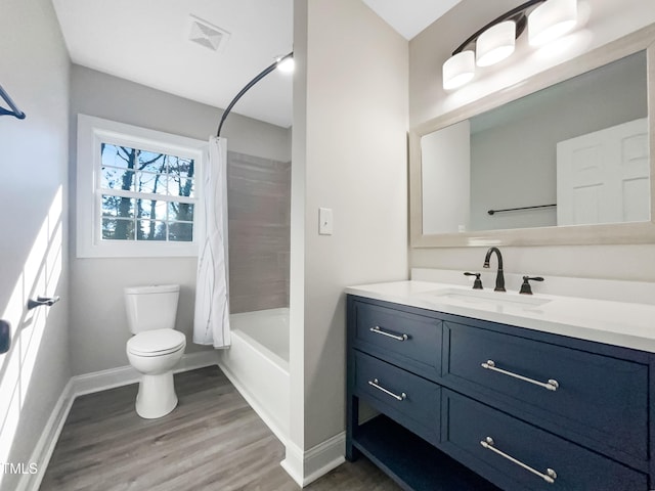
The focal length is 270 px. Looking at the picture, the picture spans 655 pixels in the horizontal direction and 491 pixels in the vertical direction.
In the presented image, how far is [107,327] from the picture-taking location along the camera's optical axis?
6.98 feet

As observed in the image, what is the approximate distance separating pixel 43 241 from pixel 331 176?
1536 mm

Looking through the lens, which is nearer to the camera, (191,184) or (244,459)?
(244,459)

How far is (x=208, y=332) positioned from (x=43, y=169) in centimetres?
151

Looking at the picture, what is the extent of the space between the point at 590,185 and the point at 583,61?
509mm

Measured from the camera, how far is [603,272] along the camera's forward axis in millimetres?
1071

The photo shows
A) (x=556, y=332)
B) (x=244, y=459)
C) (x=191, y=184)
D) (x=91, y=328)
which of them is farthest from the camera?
(x=191, y=184)

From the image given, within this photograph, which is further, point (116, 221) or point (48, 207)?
point (116, 221)

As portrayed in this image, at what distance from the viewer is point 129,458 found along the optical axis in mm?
1405

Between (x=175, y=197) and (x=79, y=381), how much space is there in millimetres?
1604

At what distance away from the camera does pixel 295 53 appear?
1317 millimetres

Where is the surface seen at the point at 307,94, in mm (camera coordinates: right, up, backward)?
(-93, 701, -1253)

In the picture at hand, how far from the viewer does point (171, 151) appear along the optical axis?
249 cm

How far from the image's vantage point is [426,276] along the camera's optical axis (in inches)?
66.1

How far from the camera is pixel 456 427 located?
0.95 metres

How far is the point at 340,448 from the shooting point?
54.2 inches

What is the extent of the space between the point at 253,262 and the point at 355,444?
1.95 metres

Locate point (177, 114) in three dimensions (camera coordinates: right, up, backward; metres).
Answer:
(-1.35, 1.18, -2.43)

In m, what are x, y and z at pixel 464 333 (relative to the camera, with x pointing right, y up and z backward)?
(0.47, -0.31, -0.93)

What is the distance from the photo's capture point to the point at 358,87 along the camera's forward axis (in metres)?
1.48

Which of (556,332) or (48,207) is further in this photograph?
(48,207)

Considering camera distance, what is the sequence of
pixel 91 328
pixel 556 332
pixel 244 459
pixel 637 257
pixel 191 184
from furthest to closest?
1. pixel 191 184
2. pixel 91 328
3. pixel 244 459
4. pixel 637 257
5. pixel 556 332

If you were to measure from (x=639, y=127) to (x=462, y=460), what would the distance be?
4.55 feet
